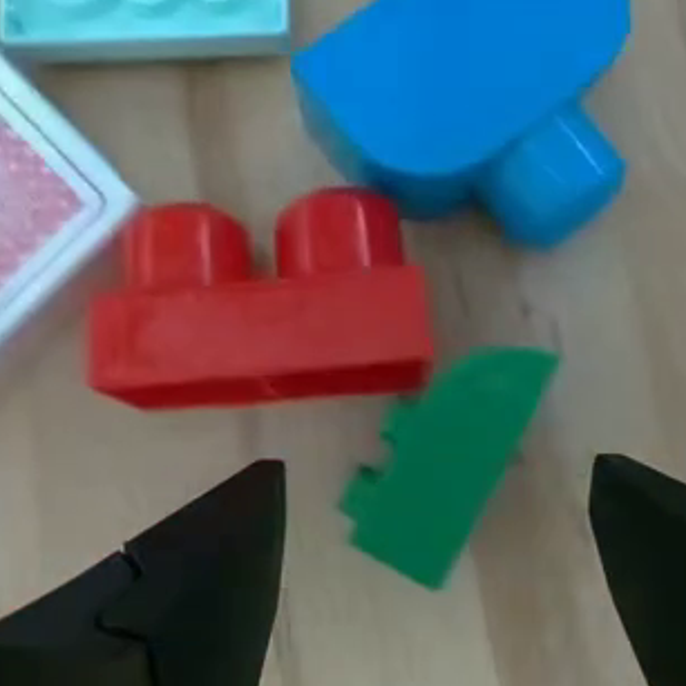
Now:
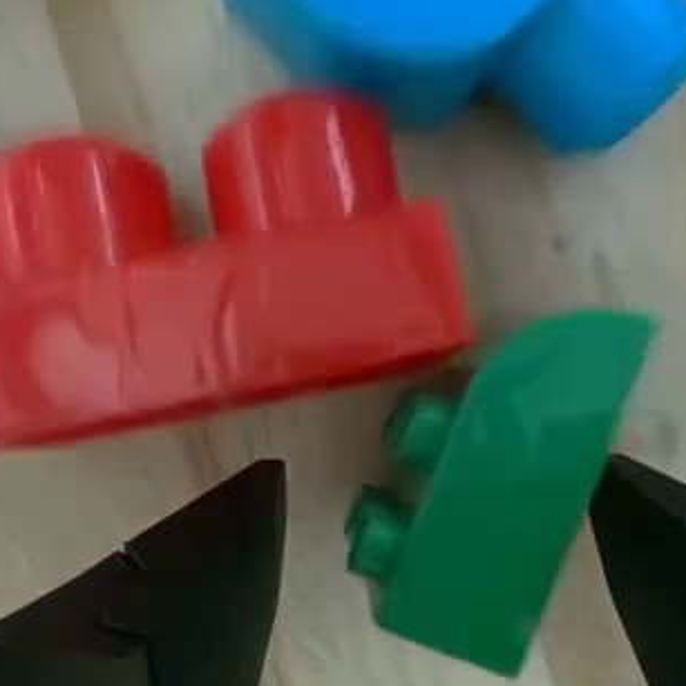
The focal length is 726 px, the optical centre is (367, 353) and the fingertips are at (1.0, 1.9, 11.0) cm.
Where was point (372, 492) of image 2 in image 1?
[363, 466]
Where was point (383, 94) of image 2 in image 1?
[394, 195]
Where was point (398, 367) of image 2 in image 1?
[384, 372]
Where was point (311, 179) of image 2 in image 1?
[342, 244]
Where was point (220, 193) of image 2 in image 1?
[282, 247]
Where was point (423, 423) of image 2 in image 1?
[395, 414]
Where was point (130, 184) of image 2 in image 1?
[225, 236]
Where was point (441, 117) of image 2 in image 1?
[436, 213]
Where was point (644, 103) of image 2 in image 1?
[575, 216]
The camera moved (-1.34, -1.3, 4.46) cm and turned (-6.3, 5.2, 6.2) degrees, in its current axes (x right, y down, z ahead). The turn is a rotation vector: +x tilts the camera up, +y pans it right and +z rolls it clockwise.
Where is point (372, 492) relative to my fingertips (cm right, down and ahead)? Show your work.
In image 1: (363, 466)
Lens distortion: small
Corrected for the turn = (363, 466) rotated by (6.3, -5.2, -6.2) degrees = (305, 389)
Parallax in y = 389 - 492 = -103 px
Pixels from centre = 389 - 353 = 36 px
Depth = (focal length * move down - pixels from centre * move ahead) / parallax = (726 * (-1.3) - 36 * 4.46) / (-103) = (-943.8 - 160.56) / (-103) = -1104.36 / (-103) = 10.7 cm
Right of the camera = (x - centre x) * depth / focal length = (372 - 367) * 10.7 / 726 = 0.1 cm
Down from the camera = (y - centre y) * depth / focal length = (492 - 353) * 10.7 / 726 = 2.0 cm
Offset = (right, down, depth) - fingertips = (0.1, 2.0, 10.7) - (1.0, 1.9, 11.0) = (-0.9, 0.1, -0.3) cm
Between the fingers? yes
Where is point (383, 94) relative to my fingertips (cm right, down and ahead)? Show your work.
In image 1: (394, 195)
Lens distortion: small
Corrected for the turn = (394, 195) rotated by (6.3, -5.2, -6.2) degrees = (306, 110)
Parallax in x = 306 - 383 = -77 px
Pixels from centre = 306 - 367 = -61 px
Depth = (focal length * move right - pixels from centre * move ahead) / parallax = (726 * (-1.34) - (-61) * 4.46) / (-77) = (-972.84 - (-272.06)) / (-77) = -700.78 / (-77) = 9.1 cm
Right of the camera = (x - centre x) * depth / focal length = (383 - 367) * 9.1 / 726 = 0.2 cm
Down from the camera = (y - centre y) * depth / focal length = (94 - 353) * 9.1 / 726 = -3.2 cm
Offset = (right, down, depth) - fingertips = (0.2, -3.2, 9.1) - (1.0, 1.9, 11.0) = (-0.8, -5.1, -1.9) cm
Between the fingers? no
